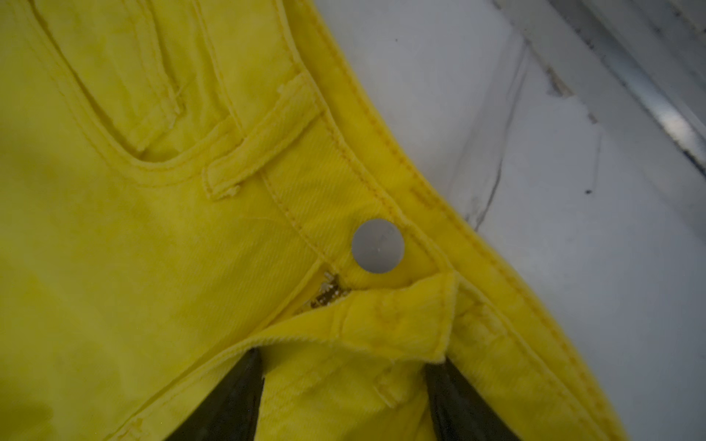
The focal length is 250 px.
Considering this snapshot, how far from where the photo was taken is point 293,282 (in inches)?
3.64

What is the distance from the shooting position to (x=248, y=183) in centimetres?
9.1

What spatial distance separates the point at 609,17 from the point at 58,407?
0.288m

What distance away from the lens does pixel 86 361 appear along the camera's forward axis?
110 mm

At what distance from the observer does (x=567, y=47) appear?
95 mm

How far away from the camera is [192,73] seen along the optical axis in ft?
0.308

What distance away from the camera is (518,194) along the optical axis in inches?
3.57

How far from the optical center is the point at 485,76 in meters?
0.089

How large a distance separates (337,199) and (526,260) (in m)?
0.074

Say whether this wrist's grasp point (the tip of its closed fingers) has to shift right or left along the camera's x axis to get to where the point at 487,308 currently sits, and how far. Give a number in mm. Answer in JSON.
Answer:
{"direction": "right", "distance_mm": 51}

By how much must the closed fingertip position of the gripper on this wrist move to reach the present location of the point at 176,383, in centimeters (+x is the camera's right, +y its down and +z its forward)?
(-6.7, 1.3, 0.7)

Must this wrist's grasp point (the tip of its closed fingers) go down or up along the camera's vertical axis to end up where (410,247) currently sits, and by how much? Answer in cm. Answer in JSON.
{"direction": "up", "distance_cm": 4.1}

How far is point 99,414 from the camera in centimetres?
11.1

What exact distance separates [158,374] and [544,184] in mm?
167

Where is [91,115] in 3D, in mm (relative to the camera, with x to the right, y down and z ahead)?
(-103, -40, 100)

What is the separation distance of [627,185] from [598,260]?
2.6 centimetres

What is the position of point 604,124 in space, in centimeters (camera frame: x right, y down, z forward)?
(9.2, -3.1, 8.6)

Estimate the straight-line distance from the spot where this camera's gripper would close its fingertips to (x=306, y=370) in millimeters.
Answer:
13

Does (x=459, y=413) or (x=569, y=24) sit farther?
(x=569, y=24)

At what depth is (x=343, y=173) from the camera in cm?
8.7

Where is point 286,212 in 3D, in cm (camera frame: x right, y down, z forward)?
(-2.1, -0.2, 9.0)

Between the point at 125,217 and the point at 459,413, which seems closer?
the point at 459,413

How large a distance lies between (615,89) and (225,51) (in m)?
0.151

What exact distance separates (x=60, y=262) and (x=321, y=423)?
124 millimetres
